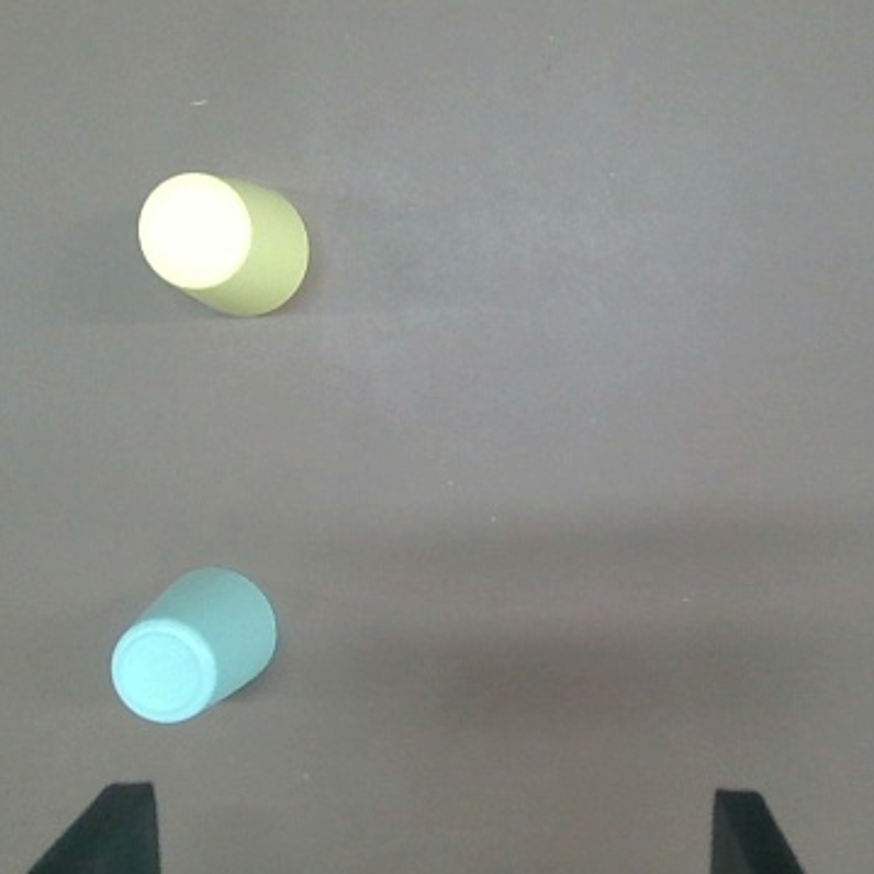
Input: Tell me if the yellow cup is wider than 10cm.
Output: No
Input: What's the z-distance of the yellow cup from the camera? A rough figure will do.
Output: 46cm
